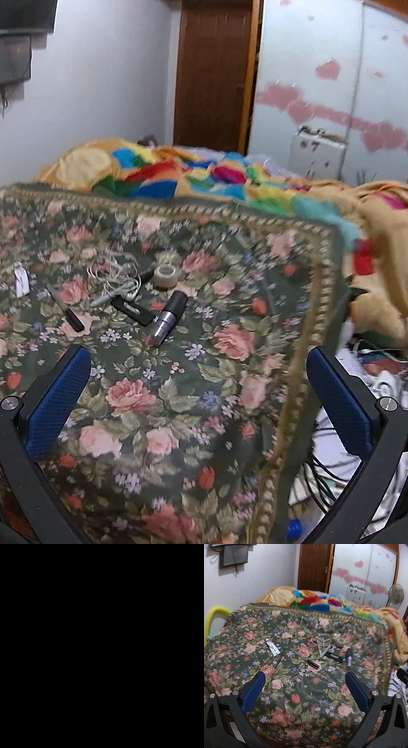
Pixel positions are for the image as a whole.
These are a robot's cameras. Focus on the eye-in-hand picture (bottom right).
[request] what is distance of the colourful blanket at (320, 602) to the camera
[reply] Around 22.0 in.
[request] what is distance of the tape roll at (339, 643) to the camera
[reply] Around 14.8 in.
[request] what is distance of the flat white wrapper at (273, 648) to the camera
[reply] Around 14.1 in.
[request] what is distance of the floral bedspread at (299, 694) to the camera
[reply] Around 9.5 in.
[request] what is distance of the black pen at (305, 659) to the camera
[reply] Around 13.0 in.
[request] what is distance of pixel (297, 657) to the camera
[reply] Around 13.3 in.
